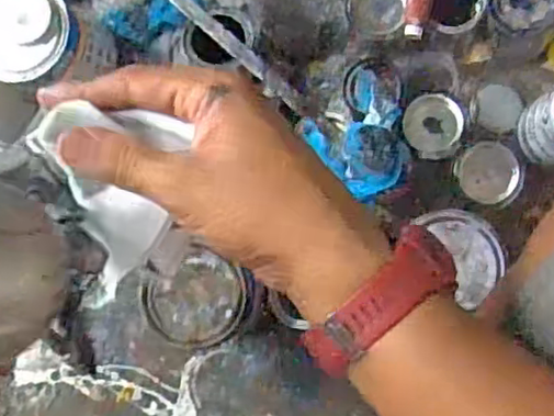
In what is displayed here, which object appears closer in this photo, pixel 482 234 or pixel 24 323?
pixel 24 323

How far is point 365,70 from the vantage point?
0.70 m

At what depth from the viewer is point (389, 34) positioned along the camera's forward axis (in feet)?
2.35

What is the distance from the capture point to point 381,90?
0.69m

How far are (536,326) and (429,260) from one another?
0.232 feet

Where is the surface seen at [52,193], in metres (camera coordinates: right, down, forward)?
(-0.103, -0.007, 0.348)

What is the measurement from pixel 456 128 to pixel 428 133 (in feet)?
0.10

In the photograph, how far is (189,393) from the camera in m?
0.80

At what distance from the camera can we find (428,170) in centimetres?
70.5

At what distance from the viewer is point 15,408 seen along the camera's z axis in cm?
83.6

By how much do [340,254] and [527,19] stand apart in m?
0.47

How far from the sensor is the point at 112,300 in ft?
2.70

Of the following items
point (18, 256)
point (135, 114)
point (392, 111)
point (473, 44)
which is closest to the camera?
point (18, 256)

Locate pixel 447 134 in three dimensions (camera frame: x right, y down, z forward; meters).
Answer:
(0.173, -0.074, 0.691)

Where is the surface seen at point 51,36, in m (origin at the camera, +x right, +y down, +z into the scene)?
(-0.218, -0.169, 0.721)

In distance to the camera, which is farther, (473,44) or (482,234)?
(473,44)

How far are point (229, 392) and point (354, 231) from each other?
1.764 ft

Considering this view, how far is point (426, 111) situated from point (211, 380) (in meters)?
0.38

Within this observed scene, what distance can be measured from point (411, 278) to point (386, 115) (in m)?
0.40

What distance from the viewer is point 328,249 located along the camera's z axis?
0.30 metres

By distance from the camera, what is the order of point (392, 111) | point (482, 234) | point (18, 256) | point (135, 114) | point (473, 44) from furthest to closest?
point (473, 44) → point (392, 111) → point (482, 234) → point (135, 114) → point (18, 256)

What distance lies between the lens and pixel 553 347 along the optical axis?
325 mm
